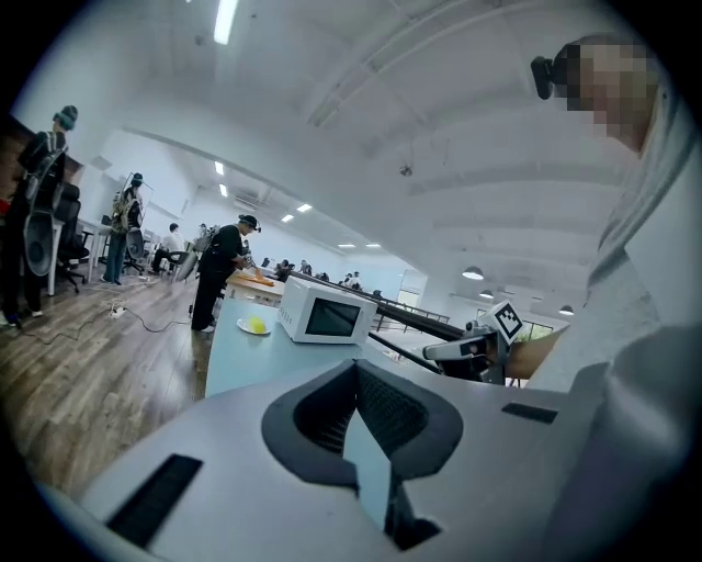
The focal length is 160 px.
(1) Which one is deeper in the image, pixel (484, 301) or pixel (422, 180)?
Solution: pixel (484, 301)
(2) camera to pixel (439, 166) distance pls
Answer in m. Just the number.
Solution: 2.57
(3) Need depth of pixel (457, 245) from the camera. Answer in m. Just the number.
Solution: 4.79
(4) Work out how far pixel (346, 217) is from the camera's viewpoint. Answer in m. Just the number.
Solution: 2.93
